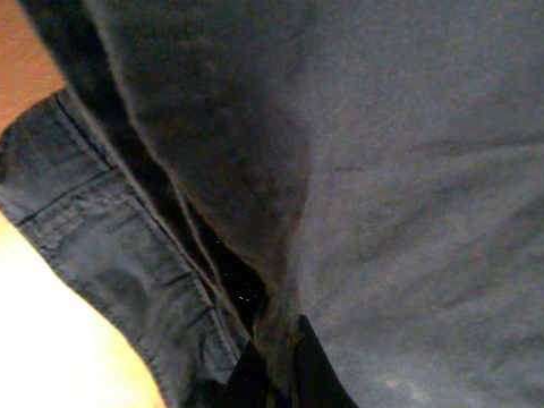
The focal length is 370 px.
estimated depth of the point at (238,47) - 5.9 inches
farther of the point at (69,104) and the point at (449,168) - the point at (449,168)
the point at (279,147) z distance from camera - 6.4 inches
